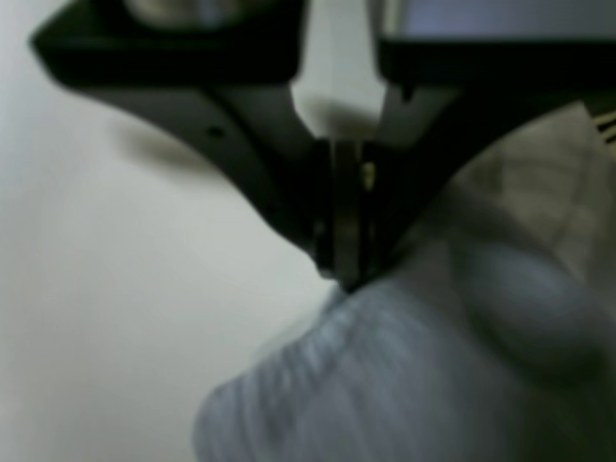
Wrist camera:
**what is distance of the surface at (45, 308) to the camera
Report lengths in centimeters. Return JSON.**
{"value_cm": 8.4}

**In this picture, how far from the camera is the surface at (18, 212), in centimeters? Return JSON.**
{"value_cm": 8.7}

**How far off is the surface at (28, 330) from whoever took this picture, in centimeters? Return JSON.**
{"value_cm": 8.2}

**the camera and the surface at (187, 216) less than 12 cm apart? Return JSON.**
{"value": true}

